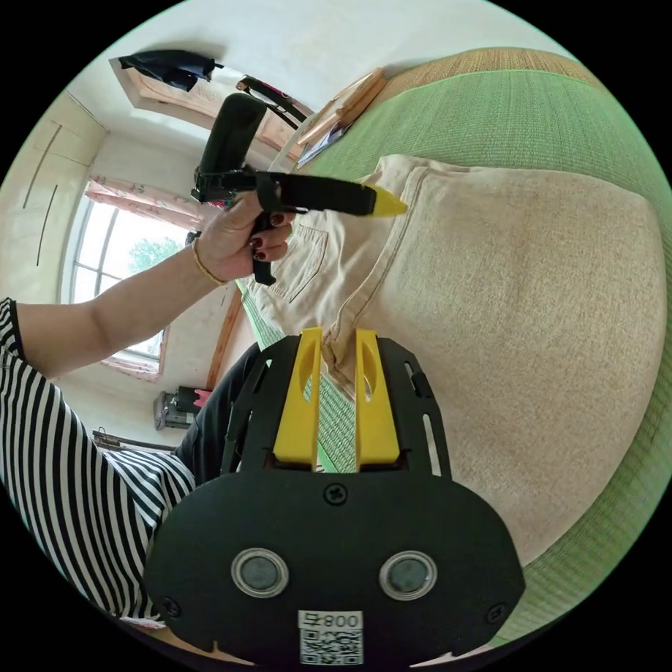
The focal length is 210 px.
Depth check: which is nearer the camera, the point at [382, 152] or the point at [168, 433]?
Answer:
The point at [382, 152] is closest.
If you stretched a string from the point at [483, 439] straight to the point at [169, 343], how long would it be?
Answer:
Roughly 453.7 cm.
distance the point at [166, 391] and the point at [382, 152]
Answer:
Best guess: 522.2 cm.
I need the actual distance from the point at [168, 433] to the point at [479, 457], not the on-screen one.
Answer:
Just about 505.9 cm.
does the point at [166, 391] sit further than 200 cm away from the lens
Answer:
Yes.
